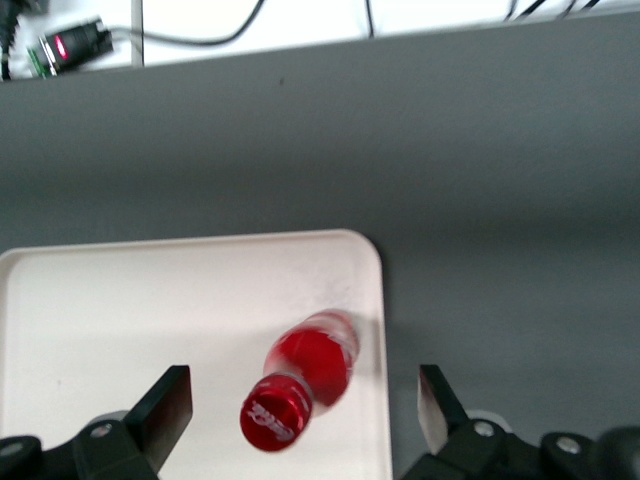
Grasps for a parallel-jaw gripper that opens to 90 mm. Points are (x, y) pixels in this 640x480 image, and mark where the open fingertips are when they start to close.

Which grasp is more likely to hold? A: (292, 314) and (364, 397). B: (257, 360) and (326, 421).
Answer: B

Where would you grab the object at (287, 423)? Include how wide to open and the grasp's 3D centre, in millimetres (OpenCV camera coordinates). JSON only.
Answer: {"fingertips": [[245, 367], [328, 427]], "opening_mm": 52, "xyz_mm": [-20, 81, 198]}

